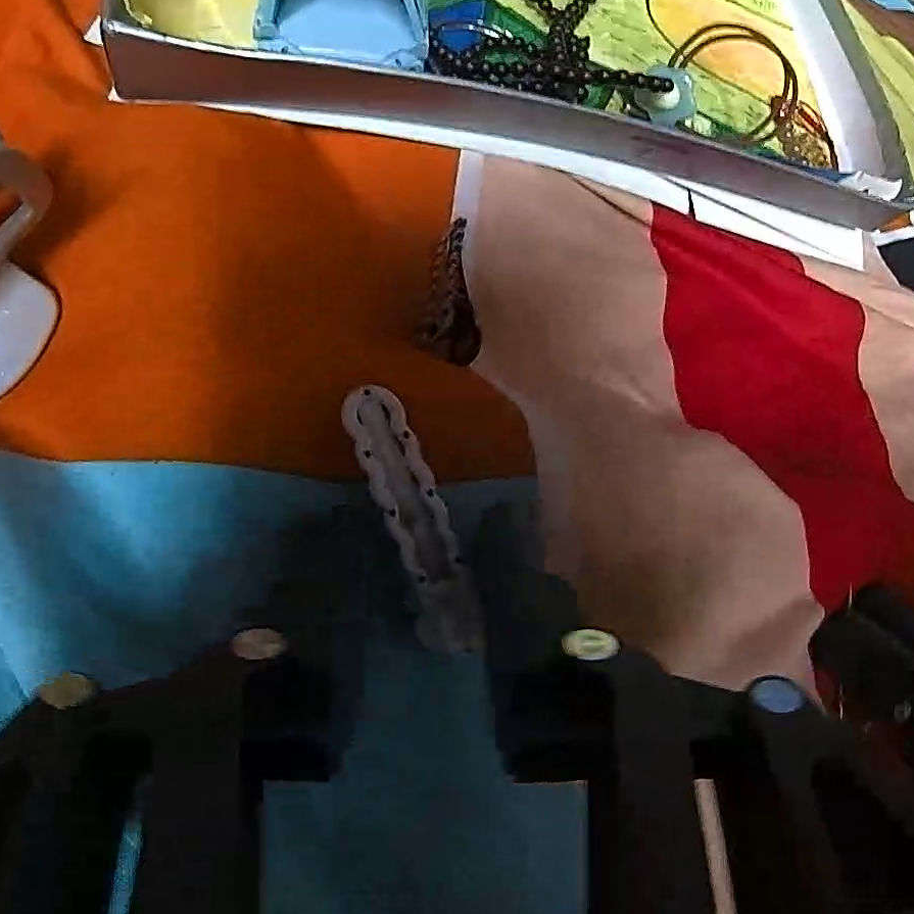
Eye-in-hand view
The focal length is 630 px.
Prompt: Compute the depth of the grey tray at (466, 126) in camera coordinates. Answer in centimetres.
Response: 20.0

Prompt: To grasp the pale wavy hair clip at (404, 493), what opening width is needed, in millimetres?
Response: 12

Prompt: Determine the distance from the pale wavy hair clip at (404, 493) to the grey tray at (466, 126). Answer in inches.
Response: 5.2

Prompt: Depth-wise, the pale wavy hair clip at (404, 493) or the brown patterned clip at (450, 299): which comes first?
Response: pale wavy hair clip

